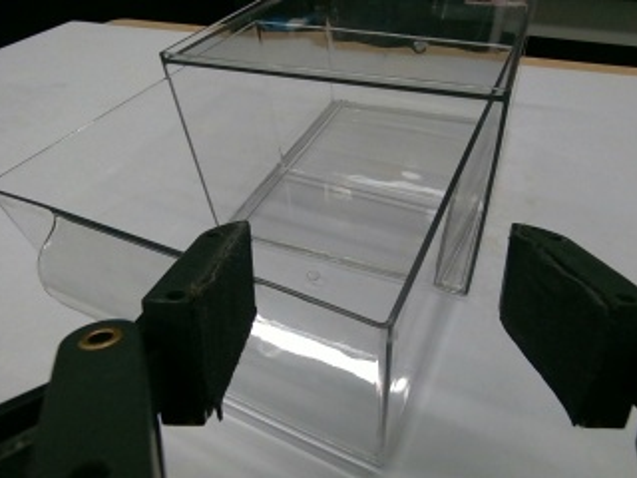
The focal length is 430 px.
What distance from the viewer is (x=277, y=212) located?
0.29 metres

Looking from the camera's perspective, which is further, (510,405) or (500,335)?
(500,335)

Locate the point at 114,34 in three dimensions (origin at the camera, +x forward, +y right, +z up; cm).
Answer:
(59.9, -27.5, 27.6)

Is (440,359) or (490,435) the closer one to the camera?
(490,435)

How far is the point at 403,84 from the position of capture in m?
0.16

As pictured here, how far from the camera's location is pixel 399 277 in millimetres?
238

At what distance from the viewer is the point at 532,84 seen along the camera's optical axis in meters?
0.40

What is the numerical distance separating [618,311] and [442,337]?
0.15 metres

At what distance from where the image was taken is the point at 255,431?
18.5cm

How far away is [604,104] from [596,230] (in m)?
0.18

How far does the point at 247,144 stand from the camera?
0.849 feet

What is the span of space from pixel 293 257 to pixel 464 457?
0.452ft

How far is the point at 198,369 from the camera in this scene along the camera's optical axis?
2.84 inches

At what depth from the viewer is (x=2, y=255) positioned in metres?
0.28

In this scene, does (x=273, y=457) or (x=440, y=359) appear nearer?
(x=273, y=457)

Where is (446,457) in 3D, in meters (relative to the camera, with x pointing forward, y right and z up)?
(0.167, 0.051, -0.086)

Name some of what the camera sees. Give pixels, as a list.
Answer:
- clear box (321,200)

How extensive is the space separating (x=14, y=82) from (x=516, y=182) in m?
0.53
